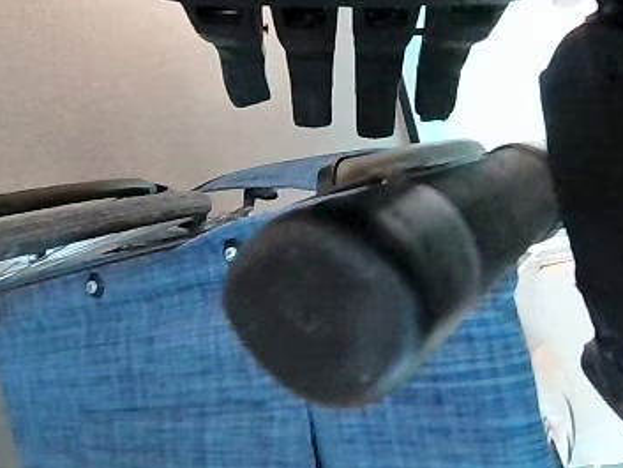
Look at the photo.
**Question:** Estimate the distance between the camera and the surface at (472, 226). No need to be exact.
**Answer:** Roughly 8 cm from the viewpoint.

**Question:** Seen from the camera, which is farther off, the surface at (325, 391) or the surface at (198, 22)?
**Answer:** The surface at (198, 22) is more distant.

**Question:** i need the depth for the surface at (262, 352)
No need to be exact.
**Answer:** 8 cm from the camera.

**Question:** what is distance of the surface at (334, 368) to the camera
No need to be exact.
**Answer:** Estimated at 7 cm.

